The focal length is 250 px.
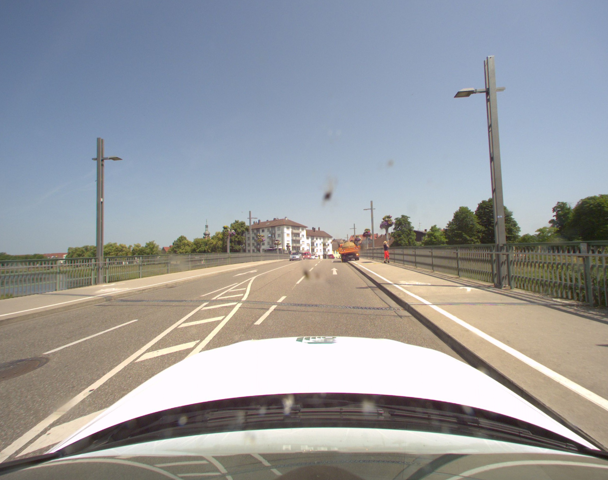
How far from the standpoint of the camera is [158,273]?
15900 mm

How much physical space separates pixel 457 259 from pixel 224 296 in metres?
9.00

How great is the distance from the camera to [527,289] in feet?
19.9

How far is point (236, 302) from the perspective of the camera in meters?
7.08

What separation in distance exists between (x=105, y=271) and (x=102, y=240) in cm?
153

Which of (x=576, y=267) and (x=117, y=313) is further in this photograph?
(x=117, y=313)

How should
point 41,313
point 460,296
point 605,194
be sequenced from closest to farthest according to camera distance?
point 460,296, point 41,313, point 605,194

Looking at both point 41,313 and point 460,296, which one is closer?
point 460,296

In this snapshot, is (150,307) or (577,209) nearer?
(150,307)

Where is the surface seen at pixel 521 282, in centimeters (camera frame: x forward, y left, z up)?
(627, -575, -110)

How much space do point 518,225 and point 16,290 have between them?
9018 cm

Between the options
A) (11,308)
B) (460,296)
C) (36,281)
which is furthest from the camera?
(36,281)

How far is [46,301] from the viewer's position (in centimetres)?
826

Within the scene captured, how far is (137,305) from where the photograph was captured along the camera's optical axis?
297 inches

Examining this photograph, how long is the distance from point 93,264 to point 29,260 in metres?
2.42

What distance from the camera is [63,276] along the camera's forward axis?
412 inches

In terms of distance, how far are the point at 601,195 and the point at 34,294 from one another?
120547 millimetres

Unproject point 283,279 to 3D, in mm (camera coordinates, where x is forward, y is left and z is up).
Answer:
(12348, 985, -1977)

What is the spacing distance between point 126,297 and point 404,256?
1539 centimetres

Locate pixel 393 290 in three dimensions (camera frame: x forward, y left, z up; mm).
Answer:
(7647, -2857, -1592)

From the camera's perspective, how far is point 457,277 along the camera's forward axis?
32.1ft

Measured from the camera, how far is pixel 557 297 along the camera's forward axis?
5.48 m

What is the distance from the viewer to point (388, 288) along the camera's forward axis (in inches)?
320
